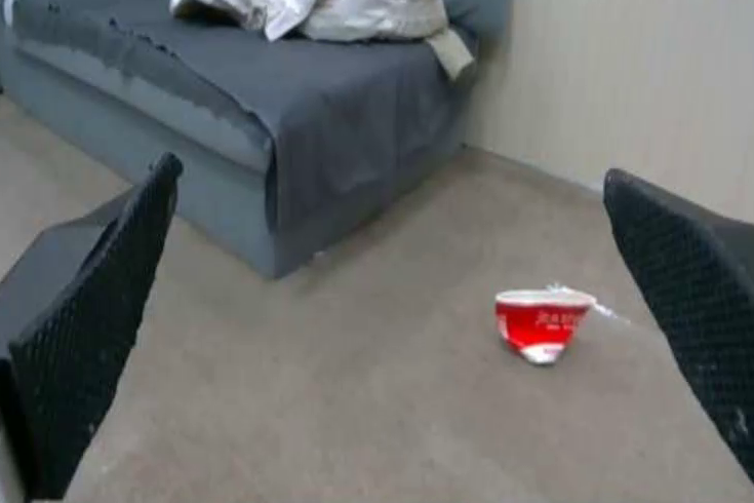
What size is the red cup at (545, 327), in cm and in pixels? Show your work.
Actual size ≈ 12.1 cm
Edges: (498, 329), (577, 326)
Size in the image = √((577 − 498)² + (329 − 326)²) = 79 px
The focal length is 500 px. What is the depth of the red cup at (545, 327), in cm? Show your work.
Distance from the camera = focal length × actual size ÷ size in the image = 500 × 12.1 ÷ 79 = 76.6 cm
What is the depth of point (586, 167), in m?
1.281
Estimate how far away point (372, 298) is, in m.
0.924
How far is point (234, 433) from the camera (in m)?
0.689
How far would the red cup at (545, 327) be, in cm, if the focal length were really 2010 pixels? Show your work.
Distance from the camera = focal length × actual size ÷ size in the image = 2010 × 12.1 ÷ 79 = 307.9 cm
